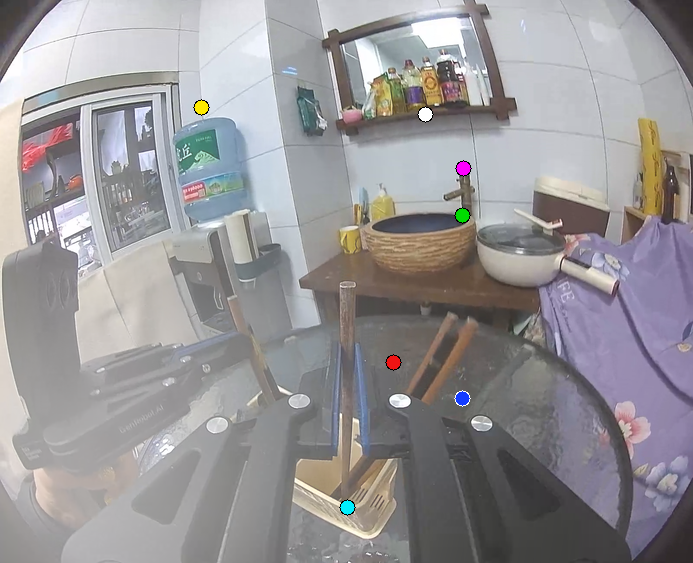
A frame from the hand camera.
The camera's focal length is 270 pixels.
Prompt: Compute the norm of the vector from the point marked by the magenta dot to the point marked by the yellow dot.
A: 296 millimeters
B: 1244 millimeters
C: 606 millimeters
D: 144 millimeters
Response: B

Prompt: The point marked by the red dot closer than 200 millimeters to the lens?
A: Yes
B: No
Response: B

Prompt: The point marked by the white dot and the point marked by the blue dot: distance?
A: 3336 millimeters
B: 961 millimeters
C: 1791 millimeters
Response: B

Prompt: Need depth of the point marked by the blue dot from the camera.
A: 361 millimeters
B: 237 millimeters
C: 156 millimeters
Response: A

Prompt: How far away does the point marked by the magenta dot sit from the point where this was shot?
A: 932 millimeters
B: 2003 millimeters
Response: A

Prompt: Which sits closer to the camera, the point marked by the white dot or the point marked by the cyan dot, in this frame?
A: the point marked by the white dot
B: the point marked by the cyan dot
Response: B

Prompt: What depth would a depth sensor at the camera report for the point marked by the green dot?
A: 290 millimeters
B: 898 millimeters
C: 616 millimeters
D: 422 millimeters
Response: B

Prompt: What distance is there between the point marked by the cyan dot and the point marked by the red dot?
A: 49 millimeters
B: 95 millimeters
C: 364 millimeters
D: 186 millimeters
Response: C

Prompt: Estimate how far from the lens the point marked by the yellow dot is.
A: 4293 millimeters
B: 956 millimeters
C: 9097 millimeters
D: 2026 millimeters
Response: B

